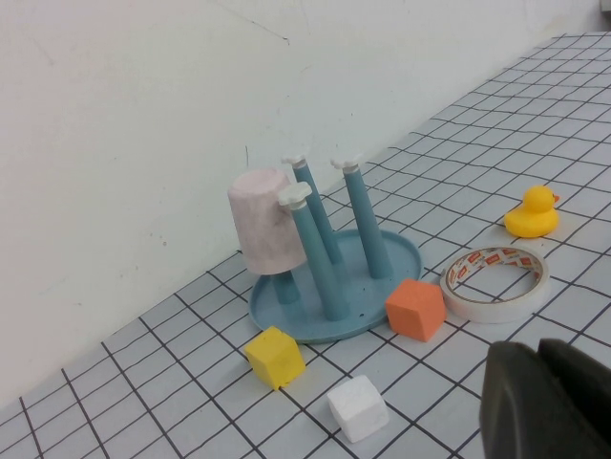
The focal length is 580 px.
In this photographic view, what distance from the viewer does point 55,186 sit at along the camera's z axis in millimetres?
617

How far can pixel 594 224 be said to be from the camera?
57.6cm

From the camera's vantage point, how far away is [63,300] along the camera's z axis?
65.6cm

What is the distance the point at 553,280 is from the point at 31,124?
1.714 ft

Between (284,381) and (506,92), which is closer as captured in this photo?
(284,381)

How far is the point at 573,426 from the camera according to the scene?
8.1 cm

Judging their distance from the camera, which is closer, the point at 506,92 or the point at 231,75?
the point at 231,75

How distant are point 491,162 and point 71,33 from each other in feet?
1.705

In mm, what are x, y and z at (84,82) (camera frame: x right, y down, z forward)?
(-232, -158, 606)

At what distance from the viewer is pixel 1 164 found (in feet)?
1.903

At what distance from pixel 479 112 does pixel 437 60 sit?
106mm

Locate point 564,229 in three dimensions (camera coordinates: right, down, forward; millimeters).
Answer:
(256, -6, 586)

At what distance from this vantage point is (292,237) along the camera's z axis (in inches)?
21.47

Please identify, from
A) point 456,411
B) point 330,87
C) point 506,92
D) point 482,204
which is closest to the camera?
point 456,411

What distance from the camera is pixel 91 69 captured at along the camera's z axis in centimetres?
60.7

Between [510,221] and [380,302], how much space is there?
0.165 meters

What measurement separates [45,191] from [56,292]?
115 millimetres

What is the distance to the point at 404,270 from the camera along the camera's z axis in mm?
597

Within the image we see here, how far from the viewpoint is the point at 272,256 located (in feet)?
1.813

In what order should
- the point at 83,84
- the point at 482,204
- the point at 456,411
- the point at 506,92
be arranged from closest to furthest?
the point at 456,411, the point at 83,84, the point at 482,204, the point at 506,92

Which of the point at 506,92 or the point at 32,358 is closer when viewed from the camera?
the point at 32,358

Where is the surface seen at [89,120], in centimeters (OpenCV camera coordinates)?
(-23.2, -12.1, 62.0)

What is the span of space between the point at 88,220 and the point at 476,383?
1.452 feet
